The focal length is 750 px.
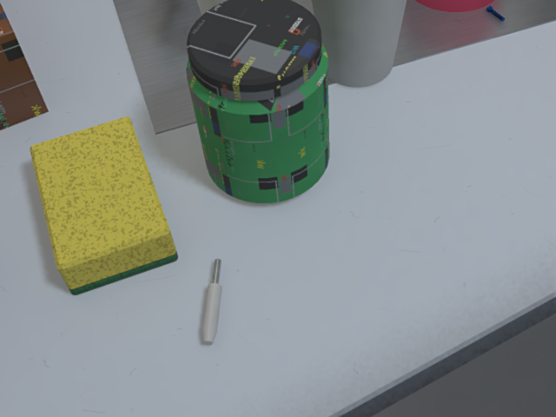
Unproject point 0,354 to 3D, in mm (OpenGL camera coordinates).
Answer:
(-150, -79, -408)

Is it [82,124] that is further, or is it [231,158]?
[82,124]

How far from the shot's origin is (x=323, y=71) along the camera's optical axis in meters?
0.405

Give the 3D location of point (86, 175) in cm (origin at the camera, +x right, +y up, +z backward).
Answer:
(-11.2, 2.0, -44.2)

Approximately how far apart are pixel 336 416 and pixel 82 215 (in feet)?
0.584

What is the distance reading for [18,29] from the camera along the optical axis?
0.575 metres

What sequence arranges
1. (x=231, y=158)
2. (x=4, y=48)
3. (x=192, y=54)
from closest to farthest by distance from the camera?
(x=192, y=54) < (x=231, y=158) < (x=4, y=48)

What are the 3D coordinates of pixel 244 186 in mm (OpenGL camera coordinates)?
(-20, 13, -441)

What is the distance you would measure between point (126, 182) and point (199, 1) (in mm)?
134

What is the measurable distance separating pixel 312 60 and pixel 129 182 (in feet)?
0.425

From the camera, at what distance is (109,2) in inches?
23.18

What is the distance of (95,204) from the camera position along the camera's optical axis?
1.403 feet

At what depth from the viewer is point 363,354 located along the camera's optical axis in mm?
394

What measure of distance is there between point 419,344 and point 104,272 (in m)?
0.176

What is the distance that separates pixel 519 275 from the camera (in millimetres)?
416

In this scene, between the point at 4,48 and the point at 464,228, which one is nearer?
the point at 464,228

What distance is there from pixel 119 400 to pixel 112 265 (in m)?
0.075

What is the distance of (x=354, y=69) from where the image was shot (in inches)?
19.52

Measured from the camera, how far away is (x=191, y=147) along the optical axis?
49.0 centimetres

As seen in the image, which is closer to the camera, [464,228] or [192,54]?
[192,54]

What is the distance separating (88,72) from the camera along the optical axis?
1.774 feet

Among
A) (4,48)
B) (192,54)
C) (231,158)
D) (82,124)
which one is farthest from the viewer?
(82,124)

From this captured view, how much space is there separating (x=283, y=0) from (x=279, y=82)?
0.201 feet
